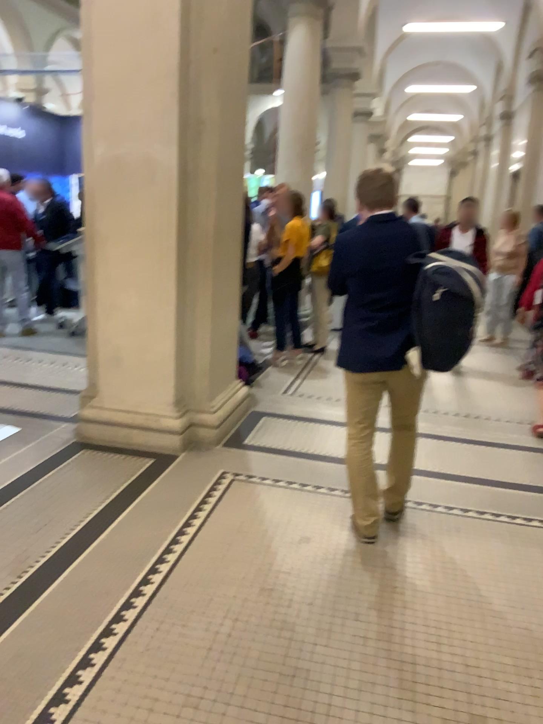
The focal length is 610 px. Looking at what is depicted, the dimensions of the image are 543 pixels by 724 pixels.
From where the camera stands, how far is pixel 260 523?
300 cm

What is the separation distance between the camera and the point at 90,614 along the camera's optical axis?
2268 millimetres

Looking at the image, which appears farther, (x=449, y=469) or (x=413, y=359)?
(x=449, y=469)

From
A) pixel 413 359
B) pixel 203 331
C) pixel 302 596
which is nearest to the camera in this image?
pixel 302 596

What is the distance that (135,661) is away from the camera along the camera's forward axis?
2.05 meters

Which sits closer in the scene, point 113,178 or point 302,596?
point 302,596

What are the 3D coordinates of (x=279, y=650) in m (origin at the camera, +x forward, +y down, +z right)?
(2.14, 1.02, 0.03)

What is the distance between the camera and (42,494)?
3.16 meters

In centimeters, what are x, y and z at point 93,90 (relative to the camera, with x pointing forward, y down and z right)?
(354, -157, -105)

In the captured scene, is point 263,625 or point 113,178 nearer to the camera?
point 263,625

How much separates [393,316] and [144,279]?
67.5 inches

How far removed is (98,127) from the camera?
3572mm

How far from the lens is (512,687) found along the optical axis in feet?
6.66

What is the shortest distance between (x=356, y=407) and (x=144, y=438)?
63.5 inches

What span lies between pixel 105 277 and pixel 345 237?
174cm

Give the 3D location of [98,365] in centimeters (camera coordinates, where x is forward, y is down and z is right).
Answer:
(391, 3, -112)

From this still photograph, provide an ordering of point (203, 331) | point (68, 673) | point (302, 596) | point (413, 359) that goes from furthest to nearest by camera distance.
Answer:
point (203, 331)
point (413, 359)
point (302, 596)
point (68, 673)

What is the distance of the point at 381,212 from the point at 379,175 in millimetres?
164

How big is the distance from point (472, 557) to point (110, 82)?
3.20m

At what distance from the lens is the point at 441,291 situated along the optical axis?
7.98ft

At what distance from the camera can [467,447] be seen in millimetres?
4168

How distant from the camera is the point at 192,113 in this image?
11.7ft

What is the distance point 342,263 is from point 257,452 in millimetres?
1608
